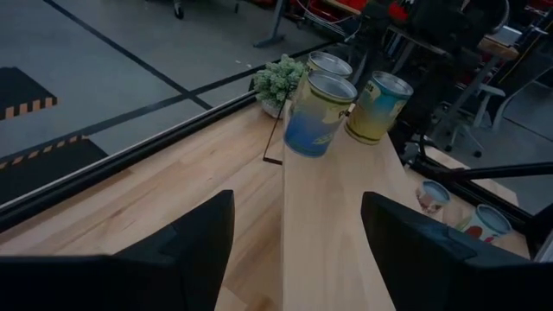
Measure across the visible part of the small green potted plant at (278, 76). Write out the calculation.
True span: about 13.5 cm
Endpoints: (261, 101), (292, 58)
Span in pixels = sqrt((292 - 261)^2 + (101 - 58)^2) = 53 px
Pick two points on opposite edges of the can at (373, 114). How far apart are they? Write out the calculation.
True span: about 11.4 cm
Endpoints: (359, 140), (396, 77)
Span in pixels = sqrt((396 - 359)^2 + (140 - 77)^2) = 73 px
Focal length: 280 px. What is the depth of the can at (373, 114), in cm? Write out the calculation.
Depth = focal length * true span / span in pixels = 280 * 11.4 / 73 = 43.7 cm
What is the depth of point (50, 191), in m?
0.385
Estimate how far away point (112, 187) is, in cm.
43.7
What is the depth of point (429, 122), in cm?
65.1
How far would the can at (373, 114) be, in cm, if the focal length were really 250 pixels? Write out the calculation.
Depth = focal length * true span / span in pixels = 250 * 11.4 / 73 = 39.0 cm
